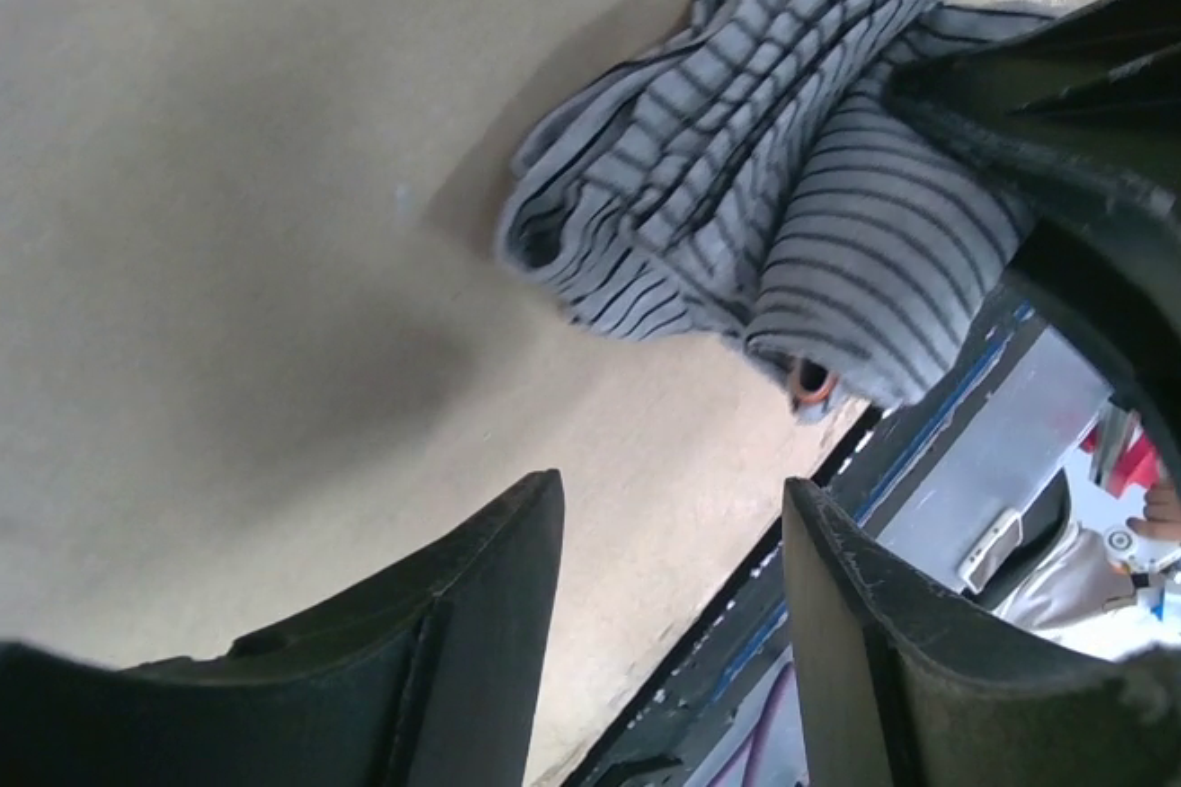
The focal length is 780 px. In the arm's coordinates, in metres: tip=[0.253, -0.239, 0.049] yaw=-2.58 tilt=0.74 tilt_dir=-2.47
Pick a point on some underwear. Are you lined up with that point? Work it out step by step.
Underwear: at (782, 194)
Going straight down, the gripper lands at: (548, 372)
Error right in the picture ≈ 0.047 m
Error up in the picture ≈ 0.037 m
Picture right, in the arm's axes = (cos(yaw), sin(yaw)) = (cos(-2.58), sin(-2.58)) = (-0.846, -0.533)
Picture up, in the arm's axes = (-sin(yaw), cos(yaw)) = (0.533, -0.846)
Move = error right × picture right + error up × picture up = 0.047 × (-0.846, -0.533) + 0.037 × (0.533, -0.846) = (-0.020, -0.056) m
New position = tip + move = (0.253, -0.239) + (-0.020, -0.056) = (0.233, -0.295) m
Distance to move = √((-0.020)² + (-0.056)²) = 0.059 m
Lined up (within 0.02 m)? 0.059 ≥ 0.02, so no
